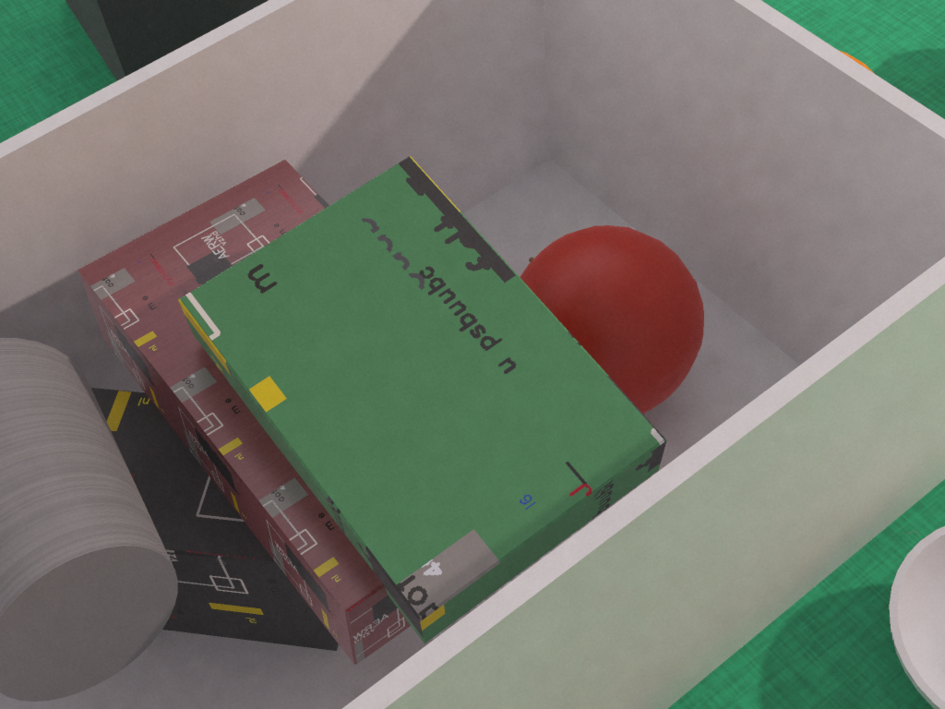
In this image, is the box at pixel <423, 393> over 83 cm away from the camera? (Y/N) N.
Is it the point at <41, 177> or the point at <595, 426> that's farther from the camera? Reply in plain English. I think the point at <41, 177>.
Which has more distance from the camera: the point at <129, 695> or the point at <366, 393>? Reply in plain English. Farther: the point at <129, 695>
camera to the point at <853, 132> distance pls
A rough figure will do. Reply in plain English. 48 cm, roughly.
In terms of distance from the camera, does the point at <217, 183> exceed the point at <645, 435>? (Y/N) Y.
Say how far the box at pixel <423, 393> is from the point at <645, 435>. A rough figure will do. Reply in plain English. approx 7 cm
